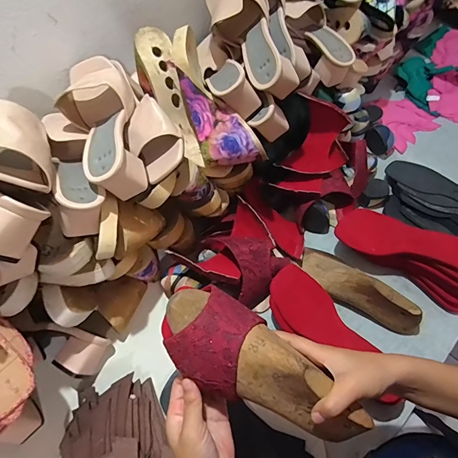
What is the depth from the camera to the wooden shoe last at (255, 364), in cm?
33.7
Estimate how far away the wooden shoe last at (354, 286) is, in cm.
57.5
